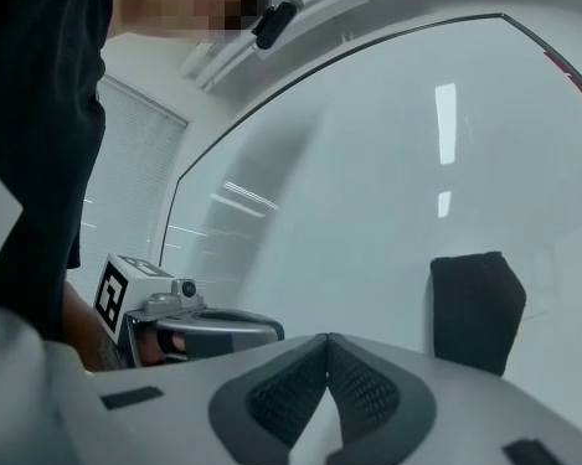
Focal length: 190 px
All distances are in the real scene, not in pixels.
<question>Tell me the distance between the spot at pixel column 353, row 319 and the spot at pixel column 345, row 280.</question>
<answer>4.3 centimetres</answer>
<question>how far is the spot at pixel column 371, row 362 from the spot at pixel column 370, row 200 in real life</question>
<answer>17.5 centimetres</answer>
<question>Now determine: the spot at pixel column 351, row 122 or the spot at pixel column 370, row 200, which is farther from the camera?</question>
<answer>the spot at pixel column 351, row 122</answer>
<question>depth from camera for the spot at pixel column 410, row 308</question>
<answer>14.5 centimetres</answer>
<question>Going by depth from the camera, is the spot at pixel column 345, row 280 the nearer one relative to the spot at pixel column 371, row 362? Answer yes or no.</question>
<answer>no</answer>
